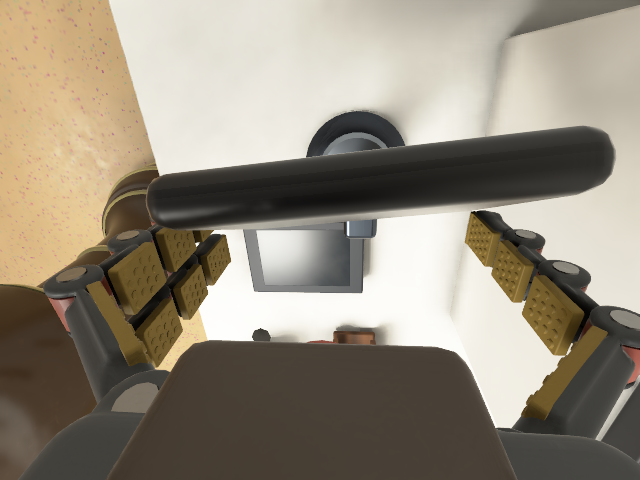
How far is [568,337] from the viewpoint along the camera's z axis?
93mm

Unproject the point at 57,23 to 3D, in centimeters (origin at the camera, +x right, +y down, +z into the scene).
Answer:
(-89.4, -73.7, 104.2)

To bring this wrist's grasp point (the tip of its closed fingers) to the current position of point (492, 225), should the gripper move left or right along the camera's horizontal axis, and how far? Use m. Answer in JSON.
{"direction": "right", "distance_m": 0.067}

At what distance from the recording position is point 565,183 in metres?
0.08

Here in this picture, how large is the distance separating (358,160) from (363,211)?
0.046 feet

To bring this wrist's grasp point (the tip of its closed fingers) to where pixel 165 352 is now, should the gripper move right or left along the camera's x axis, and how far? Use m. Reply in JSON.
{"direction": "left", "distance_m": 0.073}

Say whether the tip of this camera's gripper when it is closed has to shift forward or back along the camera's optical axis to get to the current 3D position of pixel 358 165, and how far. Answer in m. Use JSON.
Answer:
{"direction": "back", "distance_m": 0.087}

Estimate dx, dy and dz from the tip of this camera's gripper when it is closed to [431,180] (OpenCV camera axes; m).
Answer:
(0.017, -0.008, -0.090)

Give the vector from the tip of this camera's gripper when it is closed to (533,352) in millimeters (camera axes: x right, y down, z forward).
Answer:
(148, 91, 61)

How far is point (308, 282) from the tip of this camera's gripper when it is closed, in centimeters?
22.2

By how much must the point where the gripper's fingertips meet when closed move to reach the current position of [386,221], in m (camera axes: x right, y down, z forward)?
(0.067, -0.015, 0.197)

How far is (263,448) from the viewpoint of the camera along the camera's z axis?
0.02 m

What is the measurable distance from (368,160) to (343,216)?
0.066 feet

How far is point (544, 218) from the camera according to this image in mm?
216

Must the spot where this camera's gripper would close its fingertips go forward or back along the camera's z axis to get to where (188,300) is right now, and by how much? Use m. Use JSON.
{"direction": "back", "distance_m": 0.033}

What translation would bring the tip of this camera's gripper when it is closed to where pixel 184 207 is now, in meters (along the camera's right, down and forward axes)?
(-0.051, -0.002, -0.081)

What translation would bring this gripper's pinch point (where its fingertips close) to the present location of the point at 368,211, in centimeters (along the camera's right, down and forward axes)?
(0.2, -0.1, -8.2)

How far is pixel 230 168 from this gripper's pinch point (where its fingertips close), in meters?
0.09

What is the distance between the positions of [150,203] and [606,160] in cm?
12.0

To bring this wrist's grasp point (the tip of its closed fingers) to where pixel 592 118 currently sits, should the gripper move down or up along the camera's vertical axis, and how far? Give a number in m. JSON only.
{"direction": "up", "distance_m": 0.062}
